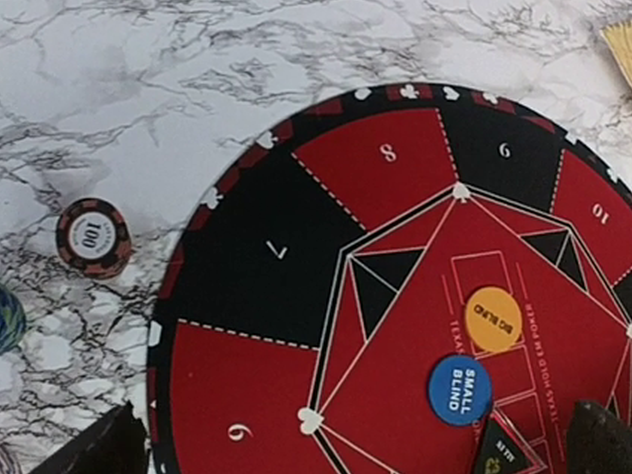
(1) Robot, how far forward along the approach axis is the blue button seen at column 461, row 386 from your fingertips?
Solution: 165 mm
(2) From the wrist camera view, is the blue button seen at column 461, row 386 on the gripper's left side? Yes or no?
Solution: no
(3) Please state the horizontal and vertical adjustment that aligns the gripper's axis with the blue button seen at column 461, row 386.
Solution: 74 mm to the right; 172 mm down
